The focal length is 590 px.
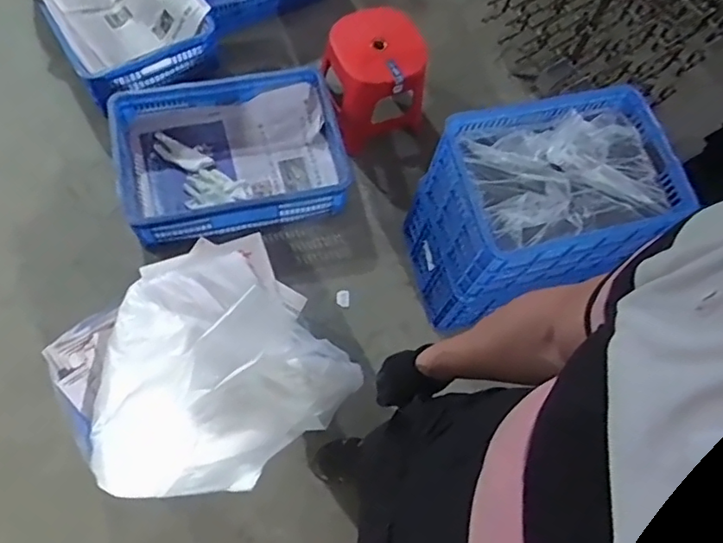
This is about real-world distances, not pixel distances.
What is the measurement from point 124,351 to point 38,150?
96.0cm

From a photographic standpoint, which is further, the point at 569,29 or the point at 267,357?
the point at 569,29

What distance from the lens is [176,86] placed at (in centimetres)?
164.6

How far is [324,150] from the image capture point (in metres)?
1.735

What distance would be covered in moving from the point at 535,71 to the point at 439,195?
78.3 centimetres

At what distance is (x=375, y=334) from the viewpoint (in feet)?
5.206

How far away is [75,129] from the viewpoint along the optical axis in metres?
1.824

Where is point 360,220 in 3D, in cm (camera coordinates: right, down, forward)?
(-0.3, -14.4, 167.9)

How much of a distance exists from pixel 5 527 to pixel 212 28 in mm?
1429

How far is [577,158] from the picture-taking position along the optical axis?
4.146ft

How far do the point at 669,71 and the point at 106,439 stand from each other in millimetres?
1561

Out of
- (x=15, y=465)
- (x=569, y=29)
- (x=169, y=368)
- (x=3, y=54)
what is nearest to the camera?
(x=169, y=368)

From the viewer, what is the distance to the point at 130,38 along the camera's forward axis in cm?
180.1

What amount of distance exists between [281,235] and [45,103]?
878 millimetres

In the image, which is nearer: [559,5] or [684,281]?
[684,281]

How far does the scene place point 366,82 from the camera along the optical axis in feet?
5.198

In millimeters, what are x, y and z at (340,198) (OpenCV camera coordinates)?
(-57, -199, 1609)

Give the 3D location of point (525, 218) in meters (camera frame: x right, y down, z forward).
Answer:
(0.333, -0.108, 1.199)

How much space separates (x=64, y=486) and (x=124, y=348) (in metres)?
0.599

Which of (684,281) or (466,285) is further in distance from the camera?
(466,285)

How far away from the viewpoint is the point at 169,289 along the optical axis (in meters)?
1.221

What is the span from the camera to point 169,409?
1.158 m

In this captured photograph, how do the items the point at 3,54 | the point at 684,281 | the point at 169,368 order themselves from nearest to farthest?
the point at 684,281
the point at 169,368
the point at 3,54
